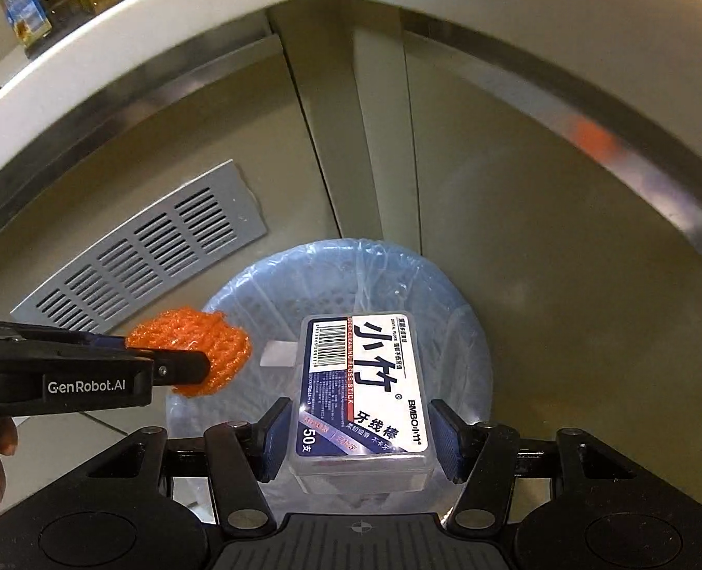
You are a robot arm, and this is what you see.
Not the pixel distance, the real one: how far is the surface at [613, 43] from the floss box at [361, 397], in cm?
13.3
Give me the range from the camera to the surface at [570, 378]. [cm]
18.4
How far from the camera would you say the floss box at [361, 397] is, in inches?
5.2
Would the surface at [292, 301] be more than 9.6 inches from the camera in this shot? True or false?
True
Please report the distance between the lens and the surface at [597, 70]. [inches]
2.8
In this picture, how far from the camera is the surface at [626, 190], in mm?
100
